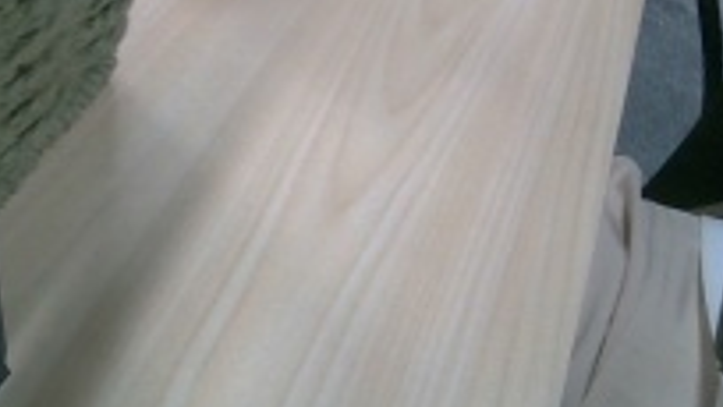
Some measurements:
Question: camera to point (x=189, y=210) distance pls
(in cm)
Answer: ~18.0 cm

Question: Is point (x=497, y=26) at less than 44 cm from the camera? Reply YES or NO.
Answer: YES

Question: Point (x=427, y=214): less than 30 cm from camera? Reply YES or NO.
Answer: YES

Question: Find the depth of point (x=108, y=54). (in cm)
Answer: ~17.3 cm

